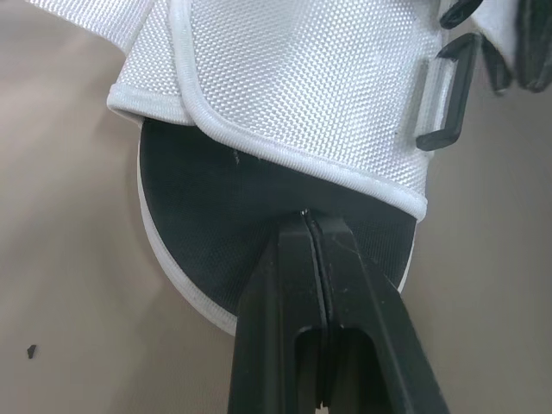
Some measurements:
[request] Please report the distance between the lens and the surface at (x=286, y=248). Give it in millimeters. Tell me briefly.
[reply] From the viewpoint of this photo, the surface at (x=286, y=248) is 70 mm away.
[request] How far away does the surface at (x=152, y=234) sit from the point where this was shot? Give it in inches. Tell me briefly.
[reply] Measured from the camera, the surface at (x=152, y=234) is 3.9 in away.
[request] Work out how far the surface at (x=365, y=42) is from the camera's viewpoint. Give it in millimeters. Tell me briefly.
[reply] The z-distance from the camera to the surface at (x=365, y=42) is 111 mm.
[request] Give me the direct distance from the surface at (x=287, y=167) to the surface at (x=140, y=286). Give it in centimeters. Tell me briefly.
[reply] The real-world distance between the surface at (x=287, y=167) and the surface at (x=140, y=286) is approximately 6.0 cm.
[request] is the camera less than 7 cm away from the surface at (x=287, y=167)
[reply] no
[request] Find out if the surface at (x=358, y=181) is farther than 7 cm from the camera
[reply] yes
